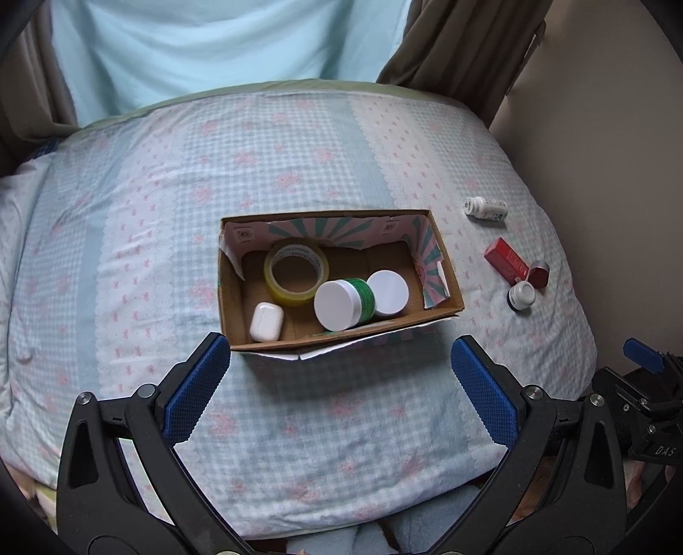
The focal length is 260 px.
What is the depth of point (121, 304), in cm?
32.9
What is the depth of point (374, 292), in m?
0.38
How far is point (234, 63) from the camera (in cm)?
66.8
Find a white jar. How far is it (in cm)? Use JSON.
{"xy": [477, 207], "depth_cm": 51.1}
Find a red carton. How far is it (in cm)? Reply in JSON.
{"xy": [503, 259], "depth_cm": 46.6}
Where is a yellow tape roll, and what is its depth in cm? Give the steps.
Pixel: (304, 249)
Endpoints: (296, 238), (296, 305)
Size in pixels = 305 - 238 = 67 px
True size ≈ 10.1 cm
Distance from the camera = focal length * true size / size in pixels = 260 * 10.1 / 67 = 39.2 cm
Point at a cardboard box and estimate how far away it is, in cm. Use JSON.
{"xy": [359, 243], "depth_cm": 43.4}
